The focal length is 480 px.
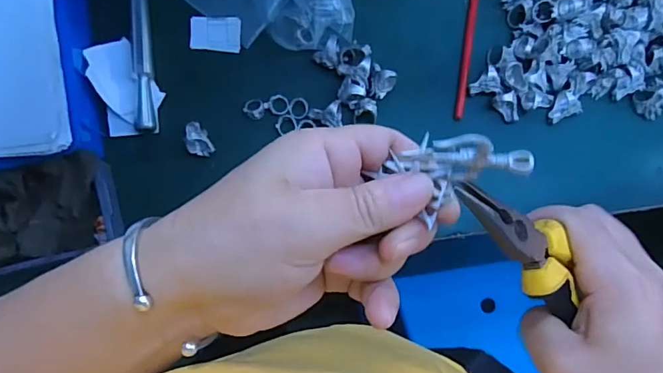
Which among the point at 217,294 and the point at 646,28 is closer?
the point at 217,294

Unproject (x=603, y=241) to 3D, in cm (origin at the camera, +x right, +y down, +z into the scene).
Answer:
(13.0, 2.6, 21.9)

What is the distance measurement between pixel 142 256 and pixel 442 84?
45.7cm

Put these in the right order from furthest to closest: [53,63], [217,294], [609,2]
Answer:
[609,2], [53,63], [217,294]

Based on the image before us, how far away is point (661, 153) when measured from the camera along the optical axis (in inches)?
21.57

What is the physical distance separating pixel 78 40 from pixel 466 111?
417 millimetres

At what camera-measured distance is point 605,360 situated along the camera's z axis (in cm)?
20.3

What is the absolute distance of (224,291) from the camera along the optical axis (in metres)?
0.170

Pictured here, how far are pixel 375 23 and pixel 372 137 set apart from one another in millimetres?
435

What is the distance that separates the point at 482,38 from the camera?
56.5cm

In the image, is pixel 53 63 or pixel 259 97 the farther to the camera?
pixel 259 97

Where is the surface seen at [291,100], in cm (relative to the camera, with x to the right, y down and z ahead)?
(-4.2, -9.5, 54.7)

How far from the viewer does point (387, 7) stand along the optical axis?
0.592m

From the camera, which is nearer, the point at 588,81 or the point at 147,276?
the point at 147,276

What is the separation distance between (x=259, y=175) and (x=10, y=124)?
1.183 feet

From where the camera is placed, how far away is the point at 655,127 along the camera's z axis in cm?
55.3

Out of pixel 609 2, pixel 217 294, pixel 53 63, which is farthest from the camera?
pixel 609 2

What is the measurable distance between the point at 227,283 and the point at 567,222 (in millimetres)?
165

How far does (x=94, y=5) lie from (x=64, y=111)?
0.592 ft

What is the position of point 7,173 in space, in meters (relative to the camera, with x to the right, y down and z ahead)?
(-0.292, -0.010, 0.461)

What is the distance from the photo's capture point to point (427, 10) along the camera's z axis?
58.8 cm

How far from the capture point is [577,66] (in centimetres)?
55.0

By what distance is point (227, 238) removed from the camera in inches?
6.50
